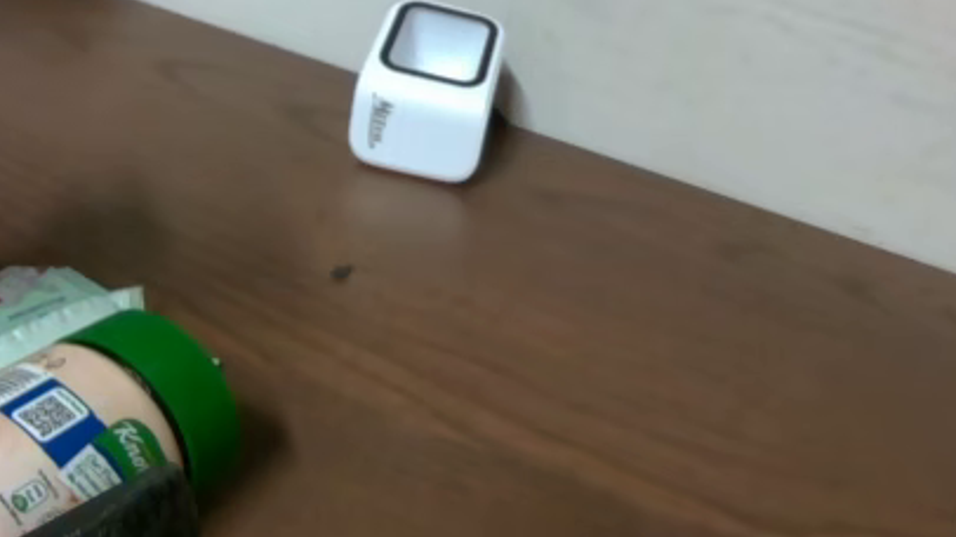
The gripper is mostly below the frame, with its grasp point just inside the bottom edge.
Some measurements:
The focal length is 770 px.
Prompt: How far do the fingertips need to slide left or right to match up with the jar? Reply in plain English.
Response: Measured sideways from the fingers, the position of the jar is 13.3 cm left.

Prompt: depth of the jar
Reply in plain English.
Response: Measured from the camera, the jar is 22.1 cm away.

